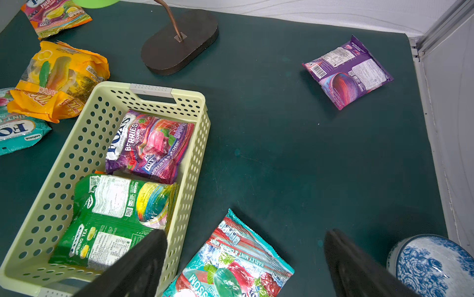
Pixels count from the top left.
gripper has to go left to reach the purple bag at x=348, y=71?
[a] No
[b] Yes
a
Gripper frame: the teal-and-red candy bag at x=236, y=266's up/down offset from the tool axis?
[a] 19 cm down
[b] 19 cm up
a
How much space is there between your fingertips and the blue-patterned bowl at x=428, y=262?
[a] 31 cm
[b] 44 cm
a
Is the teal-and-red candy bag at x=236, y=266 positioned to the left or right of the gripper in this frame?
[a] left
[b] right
a
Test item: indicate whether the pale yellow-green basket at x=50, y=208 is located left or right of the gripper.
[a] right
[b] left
b
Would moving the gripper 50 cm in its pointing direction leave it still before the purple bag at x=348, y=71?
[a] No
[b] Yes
a
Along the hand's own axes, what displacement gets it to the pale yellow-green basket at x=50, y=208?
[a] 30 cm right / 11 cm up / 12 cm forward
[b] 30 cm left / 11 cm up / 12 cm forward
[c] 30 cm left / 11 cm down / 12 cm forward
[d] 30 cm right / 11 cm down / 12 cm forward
c
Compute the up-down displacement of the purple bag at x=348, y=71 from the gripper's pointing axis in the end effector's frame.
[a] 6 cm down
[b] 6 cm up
b
